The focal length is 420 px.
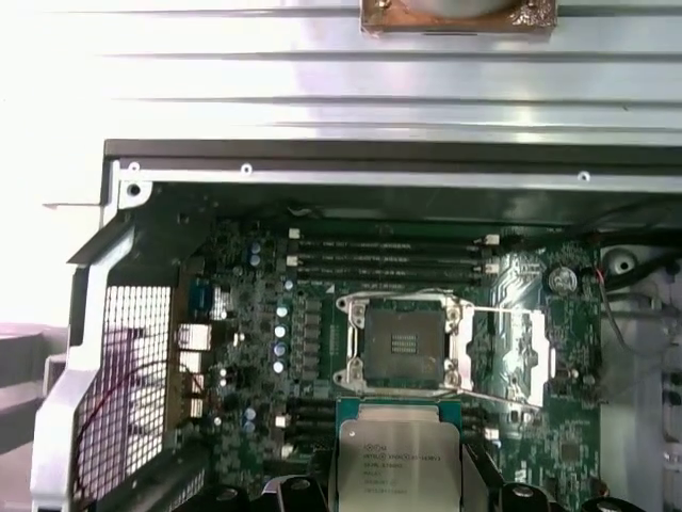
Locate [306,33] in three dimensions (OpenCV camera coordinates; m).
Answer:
(-0.029, -0.186, 0.343)

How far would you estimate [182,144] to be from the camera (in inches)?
6.99

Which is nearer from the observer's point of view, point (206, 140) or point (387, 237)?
point (206, 140)

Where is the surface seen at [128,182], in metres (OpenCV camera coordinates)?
(-0.092, -0.034, 0.182)

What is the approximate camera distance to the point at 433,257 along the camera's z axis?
31.2cm

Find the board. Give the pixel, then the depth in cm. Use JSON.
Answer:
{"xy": [240, 353], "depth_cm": 31.9}

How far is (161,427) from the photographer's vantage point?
0.918 feet

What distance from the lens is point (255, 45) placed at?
0.348 meters

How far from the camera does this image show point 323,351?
1.030 feet

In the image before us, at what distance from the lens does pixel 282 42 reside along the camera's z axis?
0.345m

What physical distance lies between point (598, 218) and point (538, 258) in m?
0.056

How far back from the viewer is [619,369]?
314mm

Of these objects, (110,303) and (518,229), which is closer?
(110,303)

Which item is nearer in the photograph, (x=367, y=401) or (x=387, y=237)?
(x=367, y=401)

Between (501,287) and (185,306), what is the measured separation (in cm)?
23.1

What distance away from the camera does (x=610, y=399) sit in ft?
1.031

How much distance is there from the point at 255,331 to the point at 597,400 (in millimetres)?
254

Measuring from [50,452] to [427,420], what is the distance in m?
0.155
